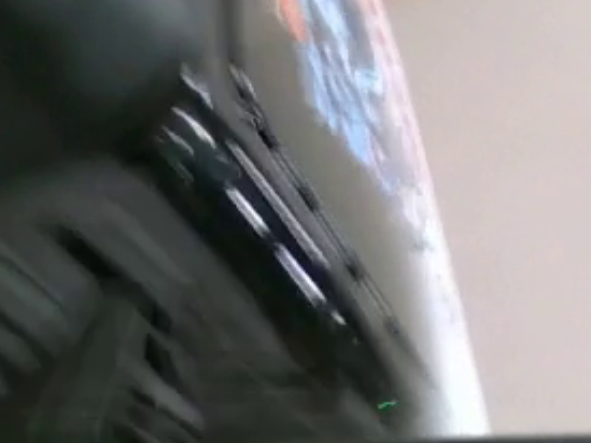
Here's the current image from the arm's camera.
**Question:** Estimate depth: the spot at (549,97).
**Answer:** Close to 88.9 centimeters.

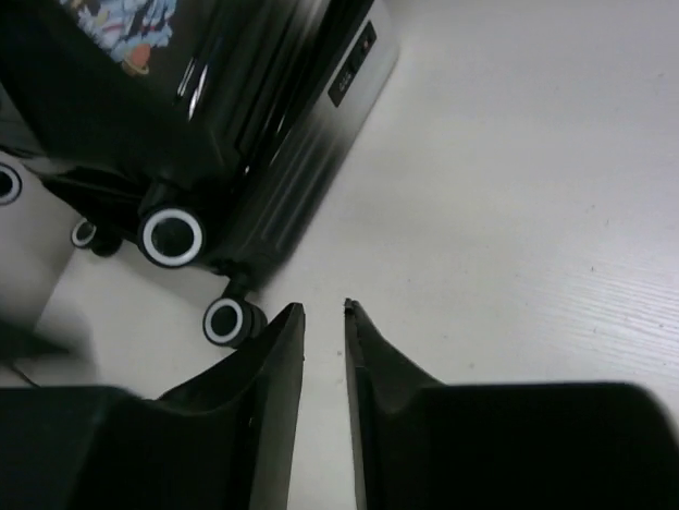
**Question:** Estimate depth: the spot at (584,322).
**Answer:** Close to 34.8 centimeters.

